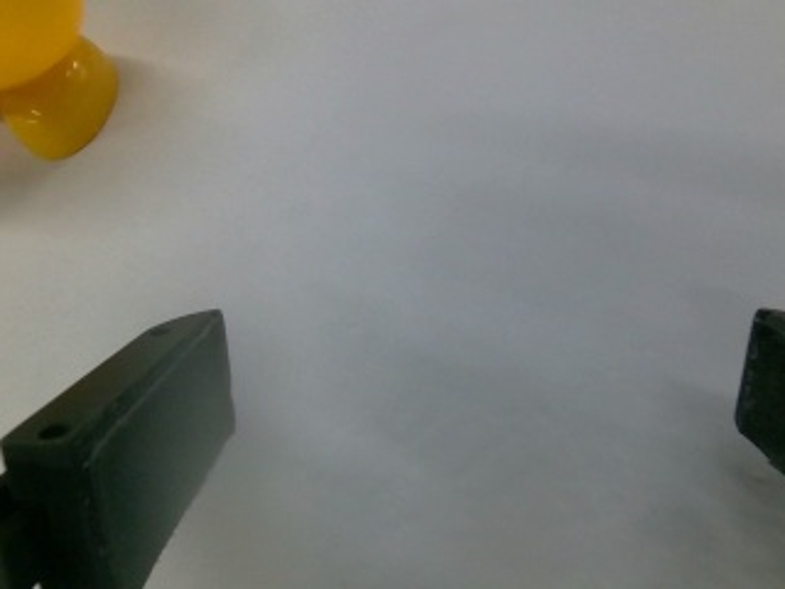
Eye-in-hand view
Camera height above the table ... 11.8 cm.
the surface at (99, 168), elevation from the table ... 0.0 cm.
